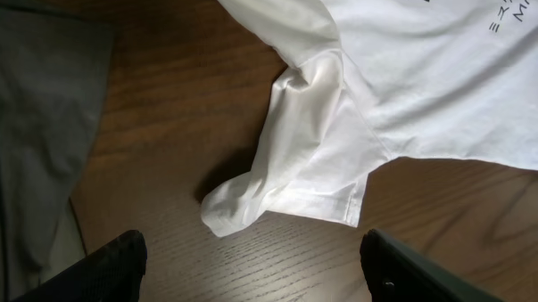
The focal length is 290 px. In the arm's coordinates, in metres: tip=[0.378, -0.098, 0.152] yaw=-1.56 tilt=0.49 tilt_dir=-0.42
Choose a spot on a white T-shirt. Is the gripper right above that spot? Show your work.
White T-shirt: at (408, 83)
Where the gripper would land: (213, 178)
Offset right in the image: about 0.188 m
Offset up in the image: about 0.090 m
Image right, in the arm's axes = (cos(yaw), sin(yaw)) = (cos(-1.56), sin(-1.56)) = (0.011, -1.000)
Image up, in the arm's axes = (-sin(yaw), cos(yaw)) = (1.000, 0.011)
Move = offset right * image right + offset up * image up = 0.188 * (0.011, -1.000) + 0.090 * (1.000, 0.011) = (0.092, -0.187) m
New position = tip + move = (0.378, -0.098) + (0.092, -0.187) = (0.470, -0.285) m
Length of the move = sqrt(0.092^2 + (-0.187)^2) = 0.208 m
Lined up (within 0.02 m)? 0.208 >= 0.02, so no
